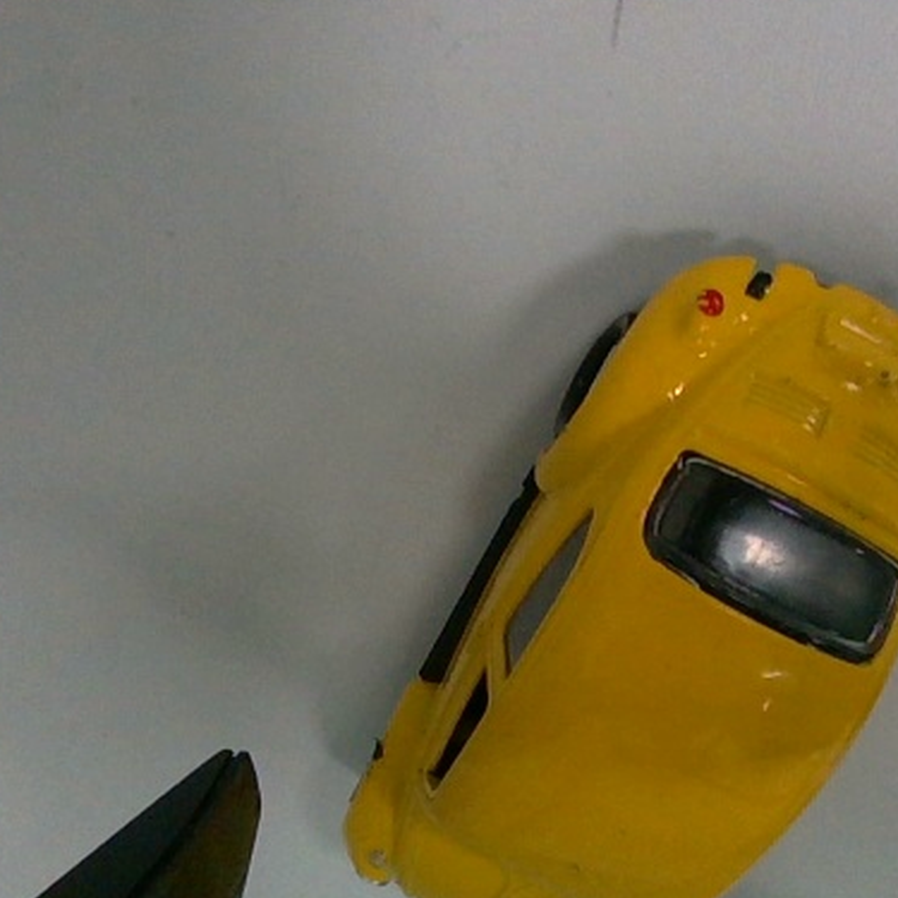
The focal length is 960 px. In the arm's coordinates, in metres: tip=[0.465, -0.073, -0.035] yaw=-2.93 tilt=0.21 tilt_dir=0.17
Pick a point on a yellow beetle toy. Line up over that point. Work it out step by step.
Yellow beetle toy: pixel (695, 647)
Going straight down, the gripper lands at: (621, 753)
Gap right in the image ≈ 0.007 m
Gap up in the image ≈ 0.016 m
Image right, in the arm's axes = (cos(yaw), sin(yaw)) = (cos(-2.93), sin(-2.93)) = (-0.978, -0.210)
Image up, in the arm's axes = (-sin(yaw), cos(yaw)) = (0.210, -0.978)
Move = gap right * image right + gap up * image up = 0.007 * (-0.978, -0.210) + 0.016 * (0.210, -0.978) = (-0.003, -0.017) m
Target = tip + move = (0.465, -0.073) + (-0.003, -0.017) = (0.462, -0.090) m
Distance to move = sqrt((-0.003)^2 + (-0.017)^2) = 0.017 m
Lined up before the move (within 0.02 m)? 0.017 < 0.02, so yes
